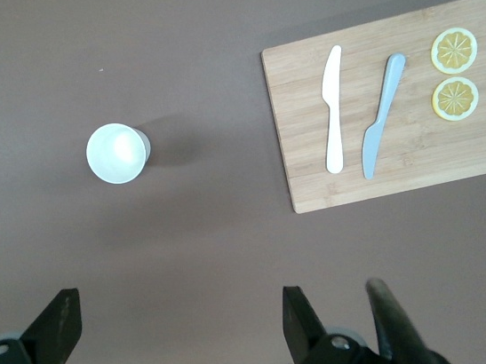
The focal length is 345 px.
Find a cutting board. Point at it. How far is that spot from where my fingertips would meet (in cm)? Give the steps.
Where the fingertips would meet: pixel (180, 292), depth ≈ 16.4 cm
Cutting board: pixel (354, 130), depth ≈ 47.4 cm
Ahead = object depth − fingertip depth = 47.4 − 16.4 = 31.0 cm
Right of the fingertips ≈ 22.0 cm
Down from the fingertips ≈ -11.0 cm
Distance = √(ahead² + right² + down²) = √(31.0² + 22.0² + (-11.0)²) = 39.6 cm
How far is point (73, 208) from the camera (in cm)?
52.9
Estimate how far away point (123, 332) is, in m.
0.56
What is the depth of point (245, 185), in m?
0.51
